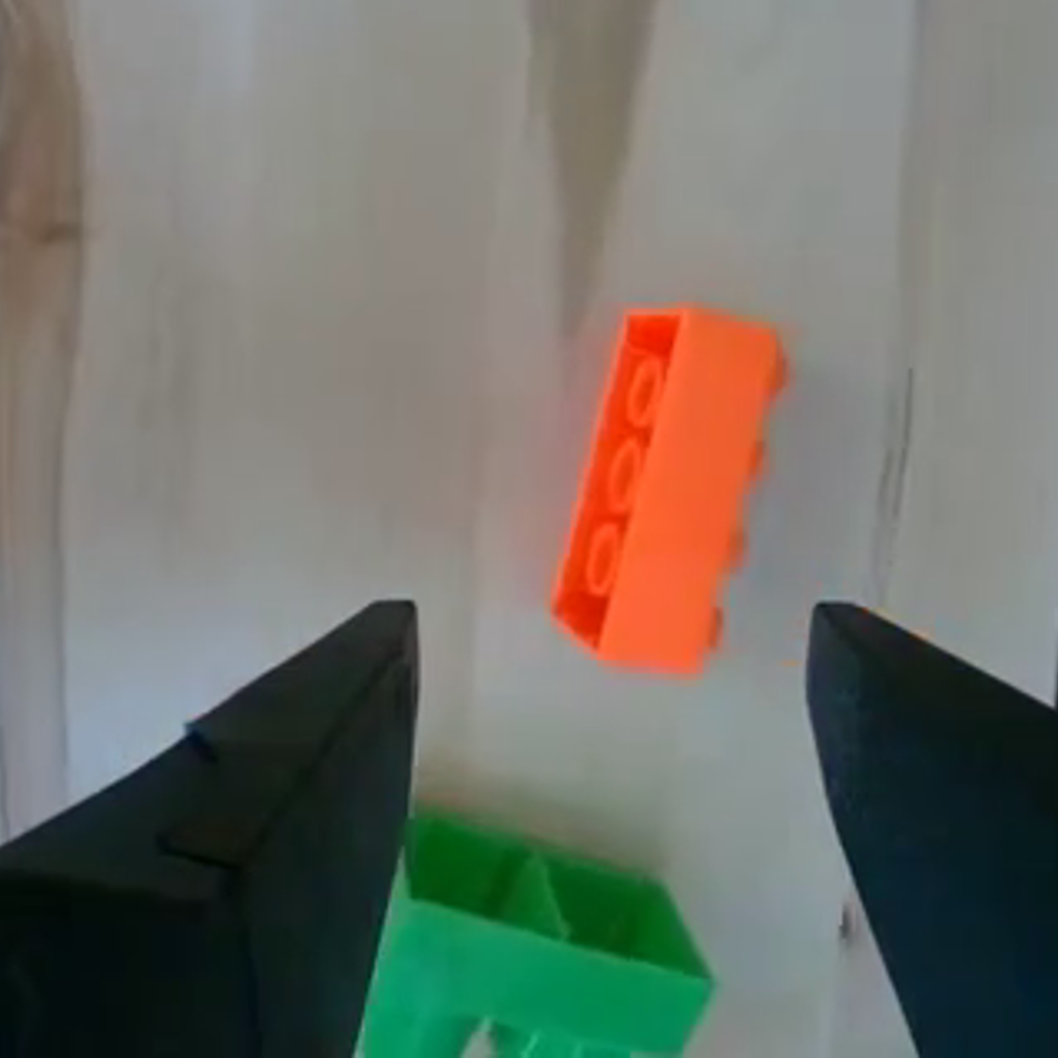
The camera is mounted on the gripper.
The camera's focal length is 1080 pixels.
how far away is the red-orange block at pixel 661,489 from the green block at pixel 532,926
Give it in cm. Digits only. 8.6
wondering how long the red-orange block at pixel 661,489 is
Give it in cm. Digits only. 6.2
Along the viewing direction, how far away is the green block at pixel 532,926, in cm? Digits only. 20.0
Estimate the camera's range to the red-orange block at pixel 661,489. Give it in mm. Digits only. 183
